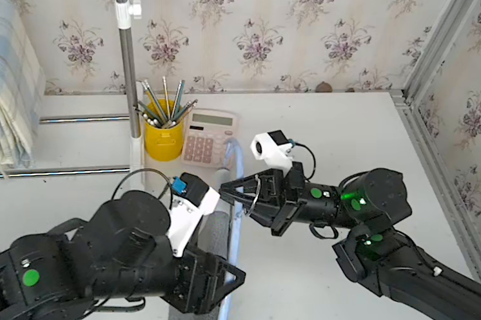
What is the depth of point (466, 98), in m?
1.08
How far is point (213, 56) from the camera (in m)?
1.20
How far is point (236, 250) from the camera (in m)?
0.60
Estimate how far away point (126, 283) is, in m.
0.49
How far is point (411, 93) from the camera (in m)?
1.26
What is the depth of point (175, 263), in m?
0.53
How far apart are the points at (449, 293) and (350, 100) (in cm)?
79.4
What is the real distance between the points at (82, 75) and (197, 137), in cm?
35.3
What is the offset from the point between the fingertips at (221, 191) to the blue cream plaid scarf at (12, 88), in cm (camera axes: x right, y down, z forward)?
-35.5, -16.2, 21.0
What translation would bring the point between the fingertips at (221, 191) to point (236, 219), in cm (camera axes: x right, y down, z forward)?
1.8, 3.4, -2.3
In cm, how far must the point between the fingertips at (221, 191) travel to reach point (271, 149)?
10.8
